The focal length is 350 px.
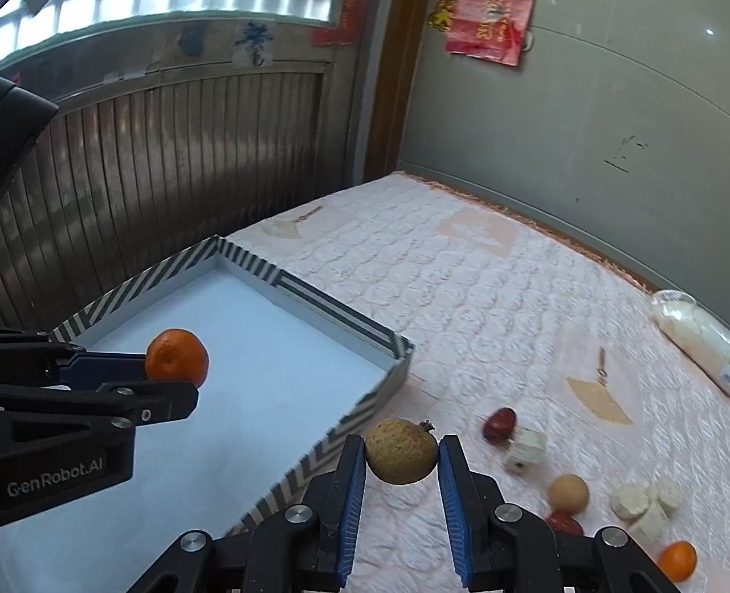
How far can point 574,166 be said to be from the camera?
57.0 centimetres

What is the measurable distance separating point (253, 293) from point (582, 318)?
34.3 cm

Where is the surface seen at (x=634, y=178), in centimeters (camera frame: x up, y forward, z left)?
(25.6, 49.9, -49.8)

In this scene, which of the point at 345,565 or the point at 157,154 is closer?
the point at 345,565

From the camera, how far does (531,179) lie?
638 millimetres

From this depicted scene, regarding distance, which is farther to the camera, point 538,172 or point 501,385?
point 538,172

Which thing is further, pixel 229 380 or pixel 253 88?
pixel 253 88

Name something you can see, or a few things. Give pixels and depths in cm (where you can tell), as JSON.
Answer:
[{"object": "wrapped white vegetable", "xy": [728, 361]}, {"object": "tan round fruit", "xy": [567, 492], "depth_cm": 15.8}, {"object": "dark red fruit", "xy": [500, 424], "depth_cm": 20.2}, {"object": "rough yellow-brown fruit", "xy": [401, 450], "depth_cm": 10.4}]

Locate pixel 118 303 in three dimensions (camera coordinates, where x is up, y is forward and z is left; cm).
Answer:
(0.4, 24.8, 21.1)

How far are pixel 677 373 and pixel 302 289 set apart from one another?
42.3cm

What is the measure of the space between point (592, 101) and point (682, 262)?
363 millimetres

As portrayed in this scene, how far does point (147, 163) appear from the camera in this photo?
37.9 cm

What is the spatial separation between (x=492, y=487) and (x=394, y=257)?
0.313 metres

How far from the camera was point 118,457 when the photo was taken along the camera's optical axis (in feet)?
0.247

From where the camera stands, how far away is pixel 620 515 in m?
0.154

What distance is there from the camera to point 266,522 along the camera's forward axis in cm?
6.7

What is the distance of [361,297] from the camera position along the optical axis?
0.321 m

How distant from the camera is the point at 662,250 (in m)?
0.511
